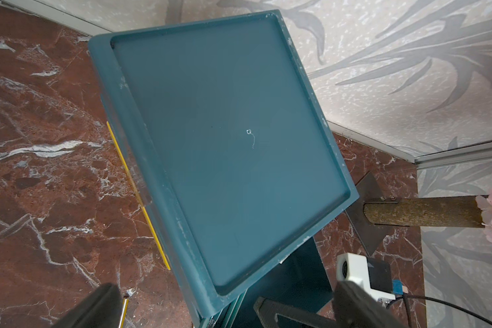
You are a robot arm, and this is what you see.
1. Distance the end effector must still advance to come level with the marble at x=27, y=224 in centimetres?
17.3 cm
2. what's the side-to-side gap from the fingers to the marble at x=27, y=224
Use centimetres.
left: 26.7 cm
